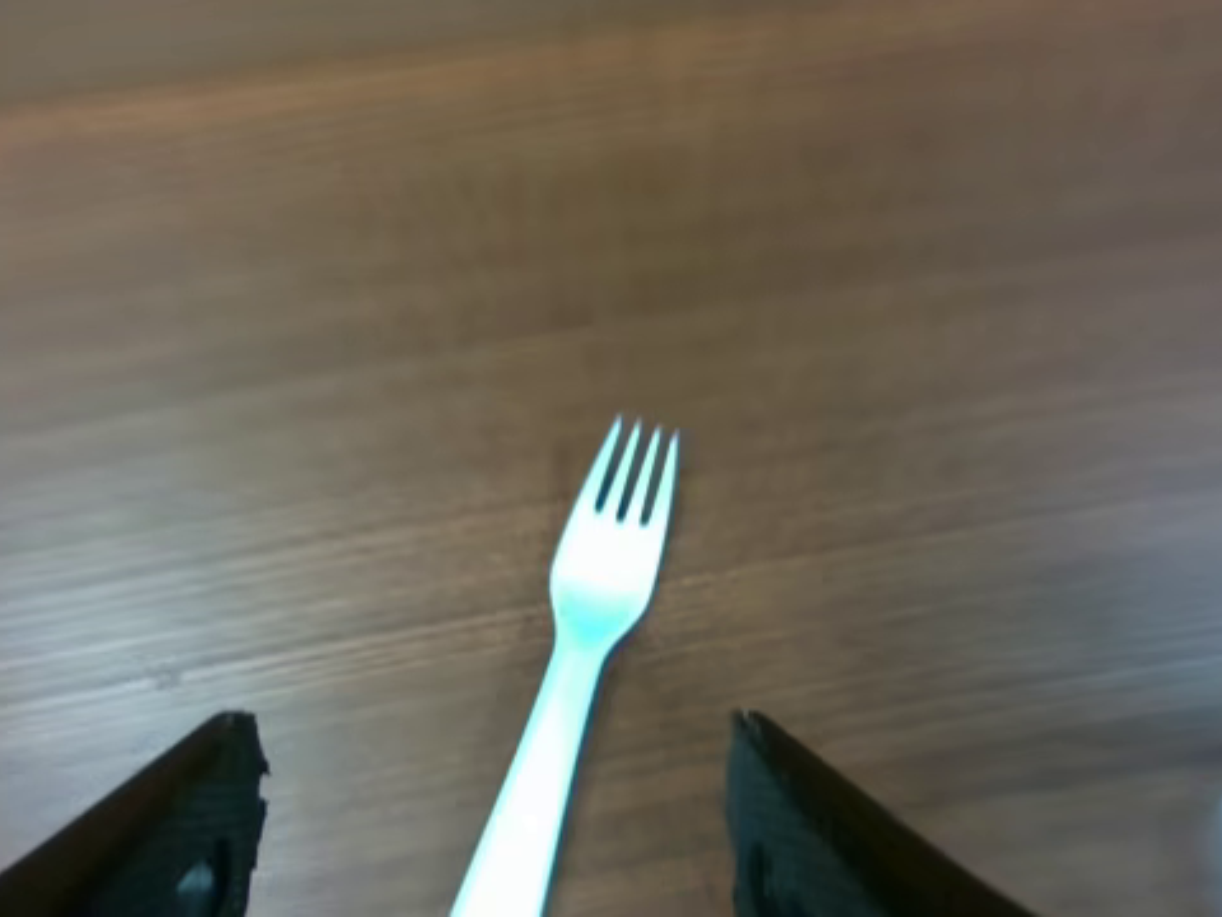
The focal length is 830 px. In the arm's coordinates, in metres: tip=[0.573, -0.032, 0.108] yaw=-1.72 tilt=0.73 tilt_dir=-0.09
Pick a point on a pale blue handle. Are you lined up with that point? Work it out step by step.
Pale blue handle: at (510, 869)
Where the gripper would land if lowered vertically: (516, 717)
Error right in the image: about -0.001 m
Error up in the image: about -0.035 m
Image right, in the arm's axes = (cos(yaw), sin(yaw)) = (cos(-1.72), sin(-1.72)) = (-0.149, -0.989)
Image up, in the arm's axes = (-sin(yaw), cos(yaw)) = (0.989, -0.149)
Move = error right * image right + error up * image up = -0.001 * (-0.149, -0.989) + (-0.035) * (0.989, -0.149) = (-0.034, 0.006) m
Target = tip + move = (0.573, -0.032) + (-0.034, 0.006) = (0.539, -0.026) m
Distance to move = sqrt((-0.034)^2 + 0.006^2) = 0.035 m
Lined up (within 0.02 m)? 0.035 >= 0.02, so no
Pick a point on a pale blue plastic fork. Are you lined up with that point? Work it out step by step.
Pale blue plastic fork: at (607, 561)
Where the gripper would land if lowered vertically: (516, 717)
Error right in the image: about 0.023 m
Error up in the image: about 0.040 m
Image right, in the arm's axes = (cos(yaw), sin(yaw)) = (cos(-1.72), sin(-1.72)) = (-0.149, -0.989)
Image up, in the arm's axes = (-sin(yaw), cos(yaw)) = (0.989, -0.149)
Move = error right * image right + error up * image up = 0.023 * (-0.149, -0.989) + 0.040 * (0.989, -0.149) = (0.036, -0.029) m
Target = tip + move = (0.573, -0.032) + (0.036, -0.029) = (0.609, -0.061) m
Distance to move = sqrt(0.036^2 + (-0.029)^2) = 0.046 m
Lined up (within 0.02 m)? 0.046 >= 0.02, so no
